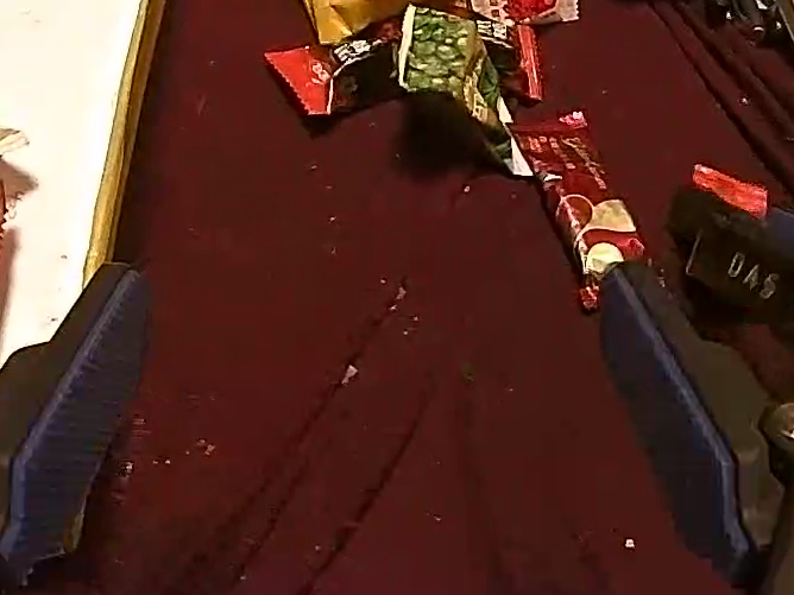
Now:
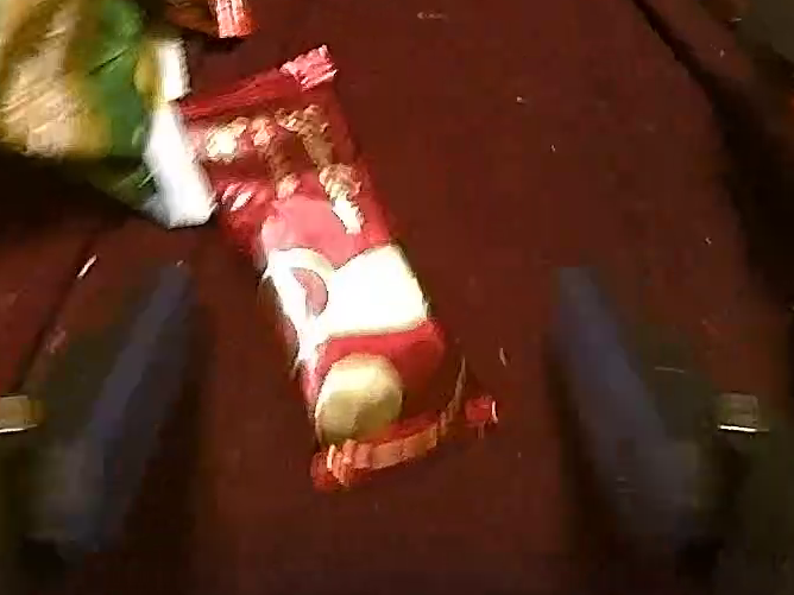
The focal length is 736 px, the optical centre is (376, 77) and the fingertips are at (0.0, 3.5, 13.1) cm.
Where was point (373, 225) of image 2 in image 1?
[611, 189]
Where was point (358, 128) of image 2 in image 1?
[599, 149]
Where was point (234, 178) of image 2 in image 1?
[542, 160]
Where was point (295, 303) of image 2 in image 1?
[574, 215]
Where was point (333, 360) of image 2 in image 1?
[594, 240]
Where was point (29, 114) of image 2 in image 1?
[471, 100]
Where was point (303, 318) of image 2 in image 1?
[578, 222]
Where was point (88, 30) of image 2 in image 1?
[484, 73]
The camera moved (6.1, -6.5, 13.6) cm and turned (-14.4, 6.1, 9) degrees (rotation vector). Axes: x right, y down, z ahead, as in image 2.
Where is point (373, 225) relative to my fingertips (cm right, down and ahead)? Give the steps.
In image 1: (611, 189)
Lens distortion: small
With the camera's turn undone = (611, 189) rotated by (14.4, -6.1, -9) degrees = (527, -28)
Parallax in y = -28 - 225 = -253 px
Pixels from centre = -28 - 77 = -105 px
Depth = (focal length × move down - pixels from centre × move ahead) / parallax = (736 × (-6.5) - (-105) × 13.6) / (-253) = (-4784 - (-1428)) / (-253) = -3356 / (-253) = 13.3 cm
Right of the camera = (x - centre x) × depth / focal length = (373 - 376) × 13.3 / 736 = -0.1 cm
Down from the camera = (y - centre y) × depth / focal length = (225 - 77) × 13.3 / 736 = 2.7 cm
From the fingertips = (right, down, depth) - fingertips = (-0.1, 2.7, 13.3) - (0.0, 3.5, 13.1) = (-0.1, -0.8, 0.2) cm
Between the fingers? yes
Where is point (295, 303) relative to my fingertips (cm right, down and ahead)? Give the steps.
In image 1: (574, 215)
Lens distortion: small
With the camera's turn undone = (574, 215) rotated by (14.4, -6.1, -9) degrees = (494, 2)
Parallax in y = 2 - 303 = -301 px
Pixels from centre = 2 - 77 = -75 px
Depth = (focal length × move down - pixels from centre × move ahead) / parallax = (736 × (-6.5) - (-75) × 13.6) / (-301) = (-4784 - (-1020)) / (-301) = -3764 / (-301) = 12.5 cm
Right of the camera ≈ -1.4 cm
Down from the camera ≈ 4.0 cm
From the fingertips = (right, down, depth) - fingertips = (-1.4, 4.0, 12.5) - (0.0, 3.5, 13.1) = (-1.4, 0.5, -0.6) cm
Between the fingers? yes
